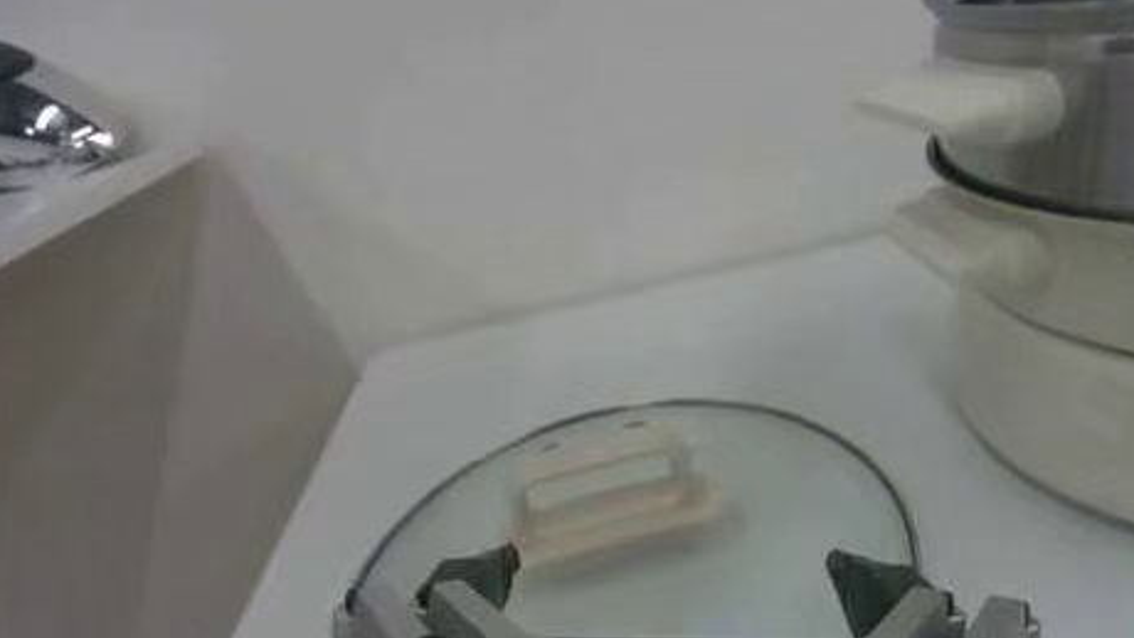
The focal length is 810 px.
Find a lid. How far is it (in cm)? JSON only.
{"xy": [674, 508], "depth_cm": 38.3}
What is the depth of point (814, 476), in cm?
43.0
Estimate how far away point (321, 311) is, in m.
0.704
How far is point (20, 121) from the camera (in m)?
0.555
